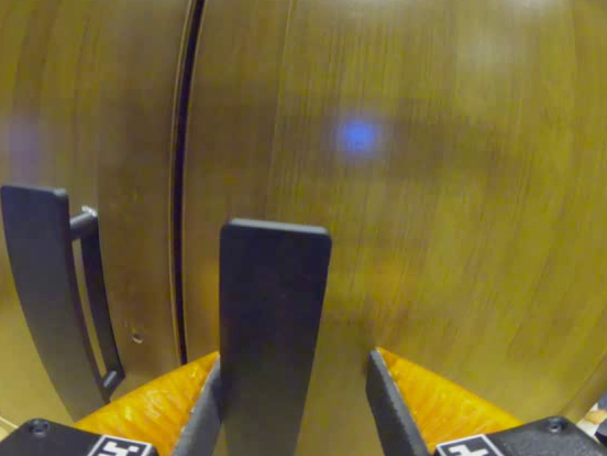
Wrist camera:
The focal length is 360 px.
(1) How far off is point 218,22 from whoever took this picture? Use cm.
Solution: 10.0 cm
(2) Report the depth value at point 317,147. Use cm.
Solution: 11.6 cm
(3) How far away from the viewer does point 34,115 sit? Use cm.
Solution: 11.0 cm
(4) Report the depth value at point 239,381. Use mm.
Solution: 112 mm
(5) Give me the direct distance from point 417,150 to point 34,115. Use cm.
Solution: 15.7 cm
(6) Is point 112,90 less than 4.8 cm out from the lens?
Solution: No
